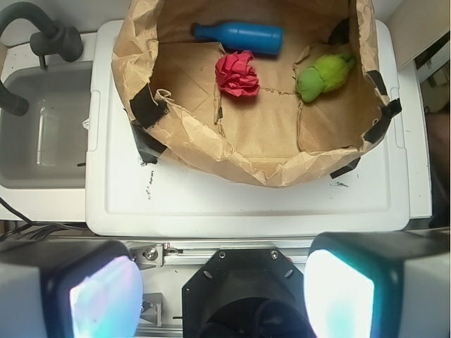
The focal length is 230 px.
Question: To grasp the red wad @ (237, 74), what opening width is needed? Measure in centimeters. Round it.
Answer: 5

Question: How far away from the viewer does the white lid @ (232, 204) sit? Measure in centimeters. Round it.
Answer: 28

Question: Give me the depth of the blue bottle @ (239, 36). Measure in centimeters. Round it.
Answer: 28

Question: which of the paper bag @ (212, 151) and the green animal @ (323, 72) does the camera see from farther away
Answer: green animal

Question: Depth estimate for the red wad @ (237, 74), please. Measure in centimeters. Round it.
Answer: 26

